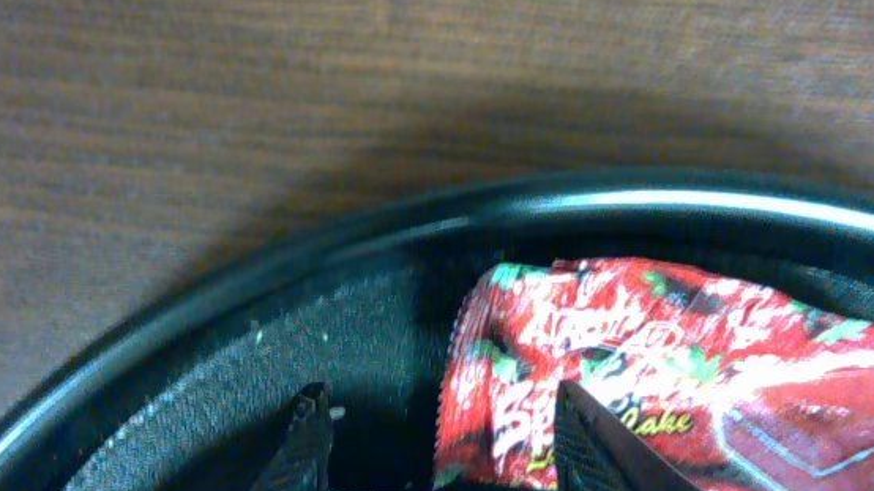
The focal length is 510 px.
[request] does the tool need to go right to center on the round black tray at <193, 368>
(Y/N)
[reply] N
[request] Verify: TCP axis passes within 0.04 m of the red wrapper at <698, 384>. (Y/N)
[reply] N
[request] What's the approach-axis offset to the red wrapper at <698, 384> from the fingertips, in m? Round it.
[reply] 0.01 m
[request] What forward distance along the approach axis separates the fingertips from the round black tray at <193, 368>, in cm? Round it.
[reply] 2 cm
